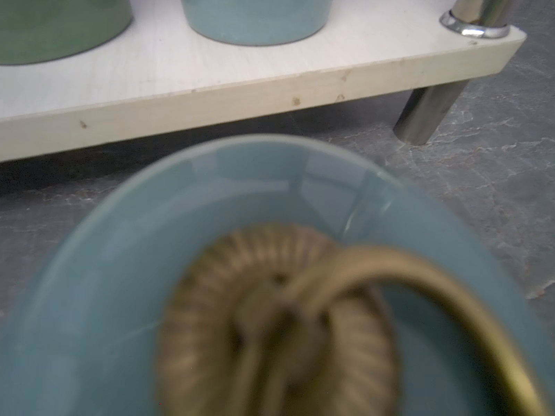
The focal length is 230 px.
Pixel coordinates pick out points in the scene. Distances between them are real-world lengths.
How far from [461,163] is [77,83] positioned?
0.217 m

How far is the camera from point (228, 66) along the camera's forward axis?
0.093 m

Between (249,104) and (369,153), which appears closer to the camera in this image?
(249,104)

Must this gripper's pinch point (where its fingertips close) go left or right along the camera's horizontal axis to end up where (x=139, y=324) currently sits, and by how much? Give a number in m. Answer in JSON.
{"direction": "left", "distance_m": 0.034}

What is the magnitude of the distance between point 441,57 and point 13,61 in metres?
0.184

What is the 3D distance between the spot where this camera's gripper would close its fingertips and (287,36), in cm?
12.2

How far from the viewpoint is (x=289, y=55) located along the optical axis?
10.1 cm

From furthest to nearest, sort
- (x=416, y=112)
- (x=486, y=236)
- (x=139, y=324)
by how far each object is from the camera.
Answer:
(x=416, y=112)
(x=486, y=236)
(x=139, y=324)

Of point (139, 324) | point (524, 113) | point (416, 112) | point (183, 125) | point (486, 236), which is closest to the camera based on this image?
point (139, 324)

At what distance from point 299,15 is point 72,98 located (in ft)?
0.315

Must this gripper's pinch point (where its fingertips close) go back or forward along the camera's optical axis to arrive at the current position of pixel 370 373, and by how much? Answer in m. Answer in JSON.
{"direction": "back", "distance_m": 0.030}

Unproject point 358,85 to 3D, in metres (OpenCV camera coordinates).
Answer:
(0.036, -0.051, 0.106)

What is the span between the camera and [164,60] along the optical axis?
0.308 ft

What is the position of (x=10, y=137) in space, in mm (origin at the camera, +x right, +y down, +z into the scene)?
(-93, -23, 73)

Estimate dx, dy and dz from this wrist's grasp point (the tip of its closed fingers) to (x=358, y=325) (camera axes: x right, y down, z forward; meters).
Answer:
(0.030, -0.017, -0.025)

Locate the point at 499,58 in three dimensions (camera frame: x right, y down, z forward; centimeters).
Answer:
(11.0, -7.0, 12.4)

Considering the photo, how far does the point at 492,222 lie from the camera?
5.60 inches

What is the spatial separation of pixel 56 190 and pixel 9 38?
3.01 inches

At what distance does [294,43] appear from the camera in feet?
0.350

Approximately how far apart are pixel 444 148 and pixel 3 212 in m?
0.280

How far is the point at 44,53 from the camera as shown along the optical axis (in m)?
0.088

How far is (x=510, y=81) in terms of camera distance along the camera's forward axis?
0.231 meters

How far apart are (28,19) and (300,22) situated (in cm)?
10.9

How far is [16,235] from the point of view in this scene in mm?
114

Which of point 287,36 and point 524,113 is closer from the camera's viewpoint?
point 287,36

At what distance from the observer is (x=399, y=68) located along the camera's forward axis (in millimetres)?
107

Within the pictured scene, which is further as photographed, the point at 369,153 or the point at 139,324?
the point at 369,153
